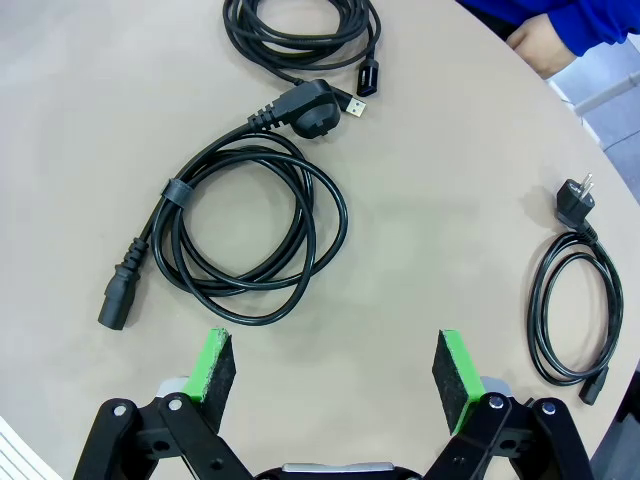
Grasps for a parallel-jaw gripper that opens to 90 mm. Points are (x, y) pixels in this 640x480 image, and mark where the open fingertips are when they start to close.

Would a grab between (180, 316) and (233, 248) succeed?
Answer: Yes

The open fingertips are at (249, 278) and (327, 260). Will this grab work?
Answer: No

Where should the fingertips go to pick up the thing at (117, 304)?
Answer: [[222, 118], [261, 195]]

